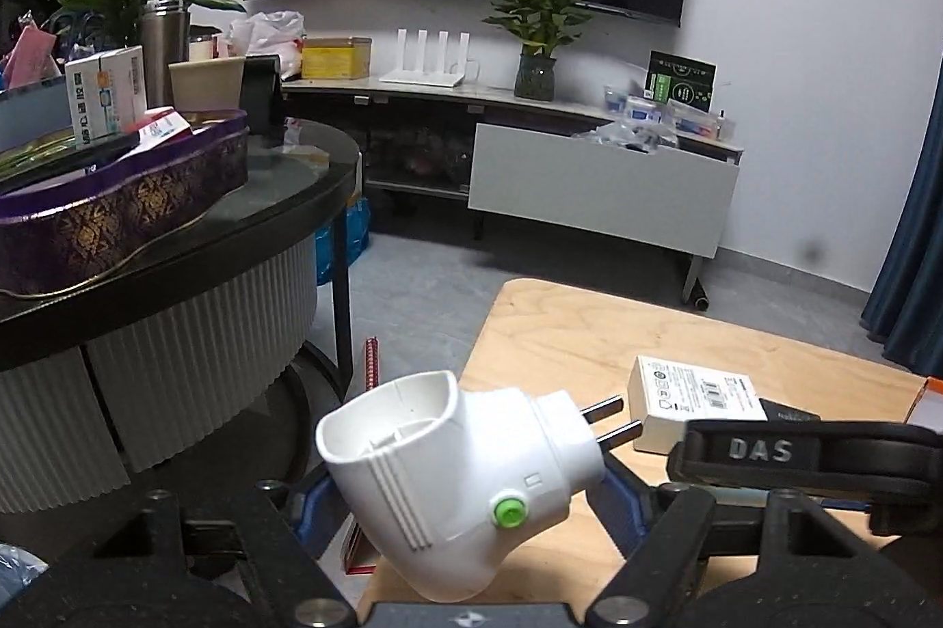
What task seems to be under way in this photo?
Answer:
A gripper appears to be picking up or moving a white plug adapter over a wooden surface.
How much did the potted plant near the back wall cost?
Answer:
Can't tell from the photo.
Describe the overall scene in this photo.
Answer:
A black gripper holds a white plug adapter with a green button above a light wooden surface in a living room. To the left is a round dark table crowded with items, including a purple tin with gold patterns. Along the back wall, a low cabinet holds a white router with upright antennas, a plant in a vase and other clutter.
